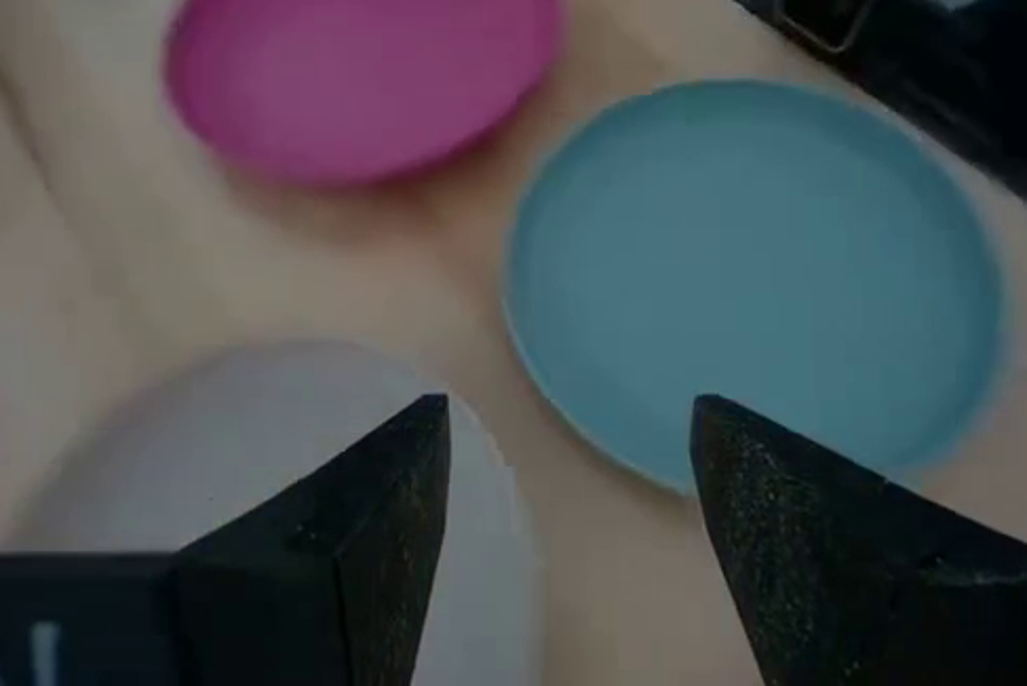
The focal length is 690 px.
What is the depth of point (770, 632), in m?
0.082
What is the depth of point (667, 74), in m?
0.340
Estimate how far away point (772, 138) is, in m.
0.304
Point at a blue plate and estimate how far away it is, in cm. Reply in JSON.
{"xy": [753, 264], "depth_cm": 28.3}
